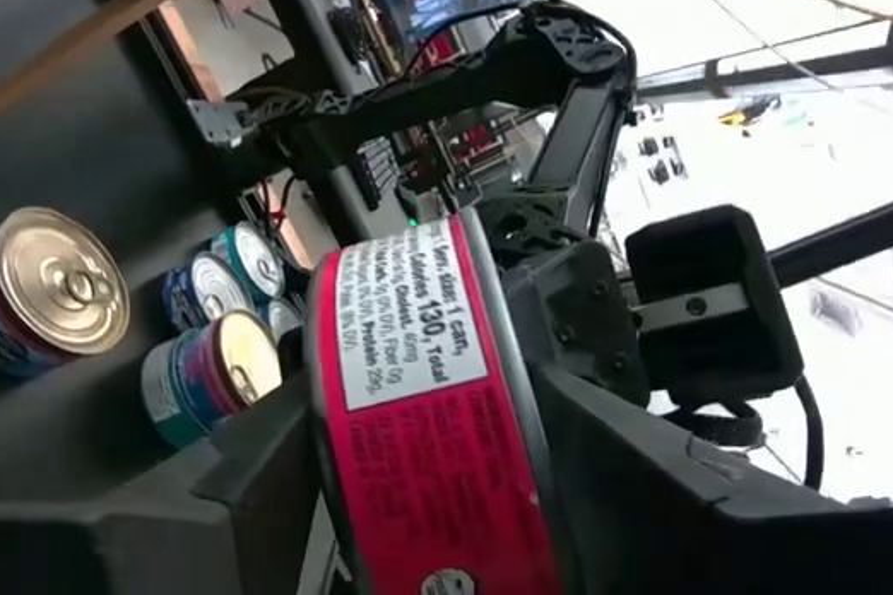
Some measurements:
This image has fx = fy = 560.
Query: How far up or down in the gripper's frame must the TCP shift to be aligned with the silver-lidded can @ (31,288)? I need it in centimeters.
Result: down 3.8
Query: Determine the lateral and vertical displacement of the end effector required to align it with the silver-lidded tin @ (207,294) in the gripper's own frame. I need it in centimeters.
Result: left 15.4, down 10.2
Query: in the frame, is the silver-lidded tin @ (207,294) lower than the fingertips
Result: no
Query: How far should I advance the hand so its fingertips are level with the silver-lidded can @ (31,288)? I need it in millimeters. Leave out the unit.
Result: 166
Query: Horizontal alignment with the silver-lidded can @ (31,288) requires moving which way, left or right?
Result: left
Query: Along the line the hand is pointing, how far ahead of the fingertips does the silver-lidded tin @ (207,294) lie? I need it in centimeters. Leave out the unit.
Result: 32.9
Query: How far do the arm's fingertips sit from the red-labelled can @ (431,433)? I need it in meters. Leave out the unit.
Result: 0.027
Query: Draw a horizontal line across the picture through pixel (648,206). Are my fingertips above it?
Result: no
